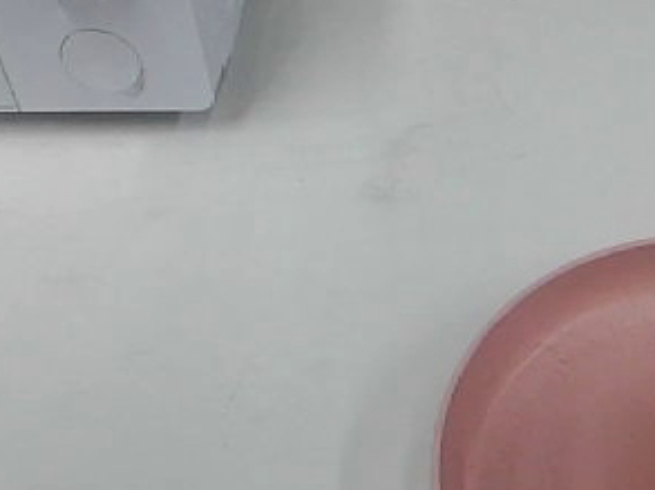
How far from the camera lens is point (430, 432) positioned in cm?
41.5

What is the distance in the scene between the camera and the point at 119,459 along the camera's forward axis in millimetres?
421

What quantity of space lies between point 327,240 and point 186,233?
0.208 feet

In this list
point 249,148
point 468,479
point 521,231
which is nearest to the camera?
point 468,479

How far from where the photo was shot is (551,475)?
0.392 meters

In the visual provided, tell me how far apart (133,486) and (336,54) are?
10.47 inches

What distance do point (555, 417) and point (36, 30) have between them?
28.3cm

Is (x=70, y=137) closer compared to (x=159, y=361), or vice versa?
(x=159, y=361)

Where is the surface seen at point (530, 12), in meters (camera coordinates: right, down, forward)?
(0.108, -0.123, 0.596)

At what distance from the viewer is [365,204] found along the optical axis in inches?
19.91

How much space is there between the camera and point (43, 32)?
0.510 metres

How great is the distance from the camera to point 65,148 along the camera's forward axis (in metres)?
0.551

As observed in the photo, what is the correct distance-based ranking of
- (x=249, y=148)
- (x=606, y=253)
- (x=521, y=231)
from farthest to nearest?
(x=249, y=148) → (x=521, y=231) → (x=606, y=253)

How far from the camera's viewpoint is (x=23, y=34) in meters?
0.512

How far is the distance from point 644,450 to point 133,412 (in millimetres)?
195

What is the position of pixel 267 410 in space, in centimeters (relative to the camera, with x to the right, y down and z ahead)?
(-2.3, 6.4, 43.0)

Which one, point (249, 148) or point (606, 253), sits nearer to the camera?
point (606, 253)

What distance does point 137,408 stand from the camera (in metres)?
0.437

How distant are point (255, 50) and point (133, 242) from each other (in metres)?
0.144

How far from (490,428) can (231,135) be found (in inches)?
8.44

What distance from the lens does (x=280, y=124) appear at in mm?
549

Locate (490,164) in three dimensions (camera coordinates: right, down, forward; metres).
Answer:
(0.076, -0.037, 0.516)
